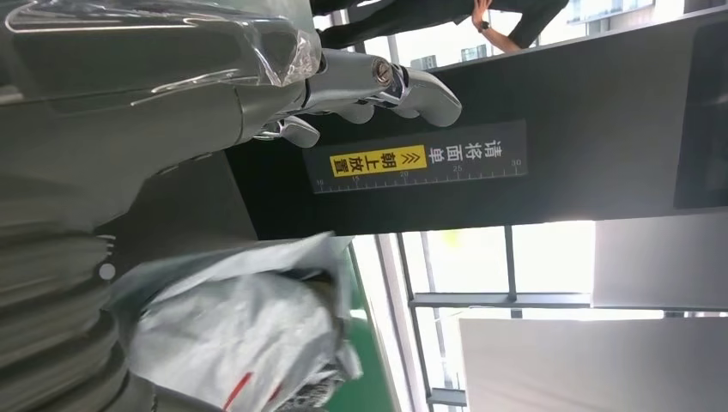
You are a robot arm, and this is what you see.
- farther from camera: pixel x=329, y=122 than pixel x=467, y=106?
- yes
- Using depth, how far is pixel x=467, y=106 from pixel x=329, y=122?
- 120 mm
